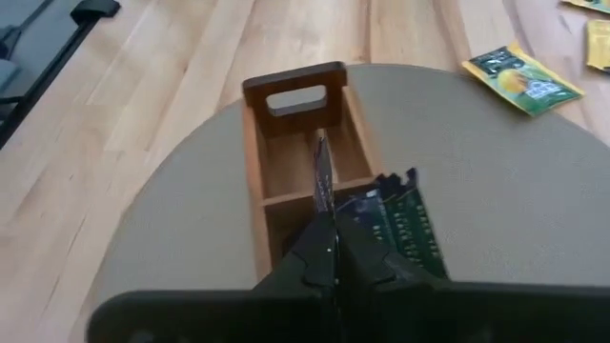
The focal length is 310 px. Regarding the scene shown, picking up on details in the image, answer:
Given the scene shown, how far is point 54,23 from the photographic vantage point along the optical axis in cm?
39.1

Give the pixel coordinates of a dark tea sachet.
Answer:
(321,176)

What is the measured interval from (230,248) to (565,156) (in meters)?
0.246

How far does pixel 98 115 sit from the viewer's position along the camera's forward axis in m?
0.291

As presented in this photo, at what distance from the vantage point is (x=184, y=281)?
0.199 m

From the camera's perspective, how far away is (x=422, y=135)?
0.789 ft

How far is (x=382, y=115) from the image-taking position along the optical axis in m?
0.254

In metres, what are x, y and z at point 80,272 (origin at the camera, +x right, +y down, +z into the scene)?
(-0.153, 0.068, 0.211)

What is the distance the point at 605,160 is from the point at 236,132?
0.272 m

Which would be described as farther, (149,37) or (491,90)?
(149,37)

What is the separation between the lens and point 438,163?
227 mm

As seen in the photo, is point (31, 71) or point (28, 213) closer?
point (28, 213)

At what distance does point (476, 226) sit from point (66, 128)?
0.355m

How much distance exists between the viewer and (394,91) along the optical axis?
0.267 meters

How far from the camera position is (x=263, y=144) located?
0.740 ft

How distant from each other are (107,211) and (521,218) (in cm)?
29.5

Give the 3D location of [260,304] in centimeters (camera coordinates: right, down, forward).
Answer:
(-0.5, 1.5, 3.4)

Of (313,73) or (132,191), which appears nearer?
(313,73)
